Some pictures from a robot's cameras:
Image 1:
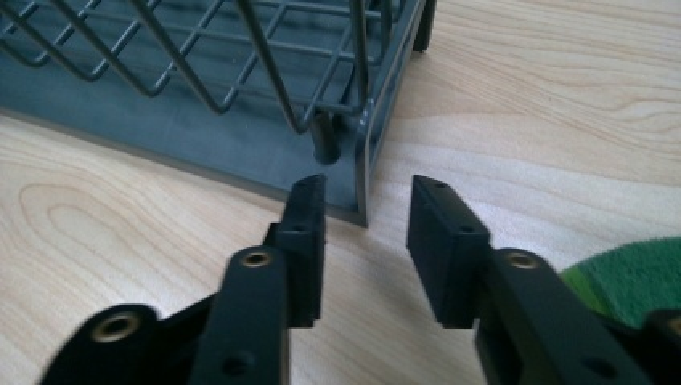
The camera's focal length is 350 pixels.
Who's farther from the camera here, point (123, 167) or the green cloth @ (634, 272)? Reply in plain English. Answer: The more distant is point (123, 167).
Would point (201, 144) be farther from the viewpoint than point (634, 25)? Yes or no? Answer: No
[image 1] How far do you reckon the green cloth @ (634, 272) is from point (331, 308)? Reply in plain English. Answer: I get 9.0 cm.
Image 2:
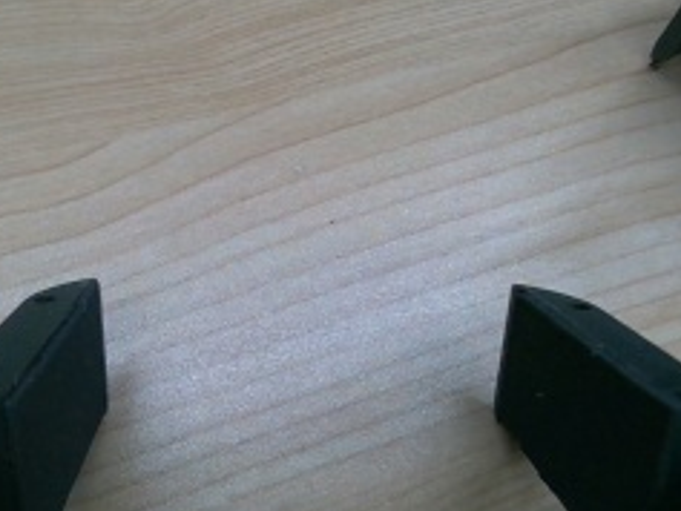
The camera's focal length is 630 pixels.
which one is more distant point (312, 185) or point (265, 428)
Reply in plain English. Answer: Farther: point (312, 185)
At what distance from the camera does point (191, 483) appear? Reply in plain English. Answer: Estimated at 9.8 cm.
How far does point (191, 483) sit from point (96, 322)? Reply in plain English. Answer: I'd say 3.2 cm.
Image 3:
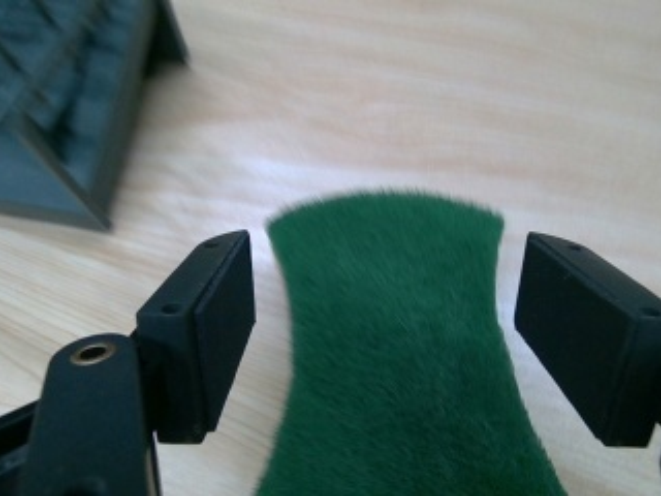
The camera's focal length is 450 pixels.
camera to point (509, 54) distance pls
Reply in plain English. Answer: Somewhere near 21.1 cm.
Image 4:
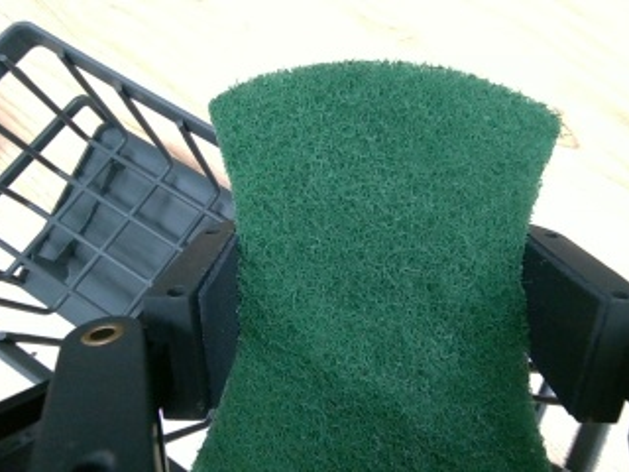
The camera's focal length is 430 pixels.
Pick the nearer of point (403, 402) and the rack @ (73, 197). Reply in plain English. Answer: Point (403, 402) is closer to the camera.
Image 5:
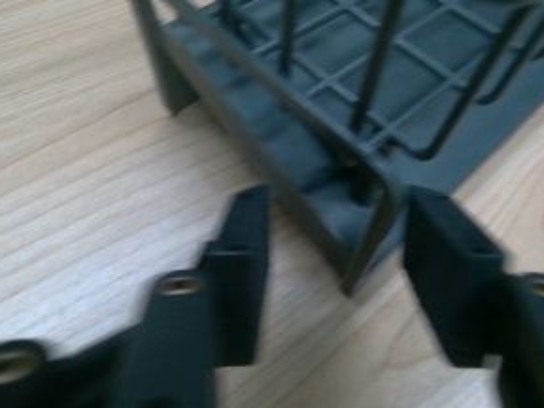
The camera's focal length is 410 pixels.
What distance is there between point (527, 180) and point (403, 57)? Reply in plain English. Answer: About 6.6 cm.
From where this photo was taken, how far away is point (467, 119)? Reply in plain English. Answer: I'd estimate 13.8 cm.
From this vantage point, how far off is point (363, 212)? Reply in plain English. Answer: It's about 11.1 cm away.
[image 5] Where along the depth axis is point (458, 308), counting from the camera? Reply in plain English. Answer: The depth is 7.0 cm.
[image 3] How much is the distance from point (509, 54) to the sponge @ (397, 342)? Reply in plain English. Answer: 16.2 cm
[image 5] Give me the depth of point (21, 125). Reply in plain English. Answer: That's 15.1 cm.
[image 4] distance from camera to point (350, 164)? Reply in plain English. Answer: Depth: 7.7 cm.
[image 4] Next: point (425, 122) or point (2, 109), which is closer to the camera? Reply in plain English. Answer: Point (425, 122) is nearer the lens.
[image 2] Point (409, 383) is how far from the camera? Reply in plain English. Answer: Point (409, 383) sits about 11.4 cm away.
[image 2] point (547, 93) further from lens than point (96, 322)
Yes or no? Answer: Yes
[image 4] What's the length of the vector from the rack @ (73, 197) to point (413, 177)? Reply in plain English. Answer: Straight line: 17.2 cm.
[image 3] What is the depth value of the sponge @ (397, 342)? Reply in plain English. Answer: Close to 12.2 cm.
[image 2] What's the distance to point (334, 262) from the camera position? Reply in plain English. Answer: About 12.5 cm.
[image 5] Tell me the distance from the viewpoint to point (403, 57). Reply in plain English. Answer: Maybe 13.5 cm.
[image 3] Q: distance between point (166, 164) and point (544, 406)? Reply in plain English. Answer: roughly 16.8 cm
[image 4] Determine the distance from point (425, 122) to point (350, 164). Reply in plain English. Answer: The distance is about 1.6 cm.
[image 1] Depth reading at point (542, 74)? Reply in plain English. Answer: Roughly 15.4 cm.
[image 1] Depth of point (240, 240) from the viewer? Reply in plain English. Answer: About 13.9 cm from the camera.
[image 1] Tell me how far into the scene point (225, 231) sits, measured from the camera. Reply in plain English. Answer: The depth is 14.1 cm.
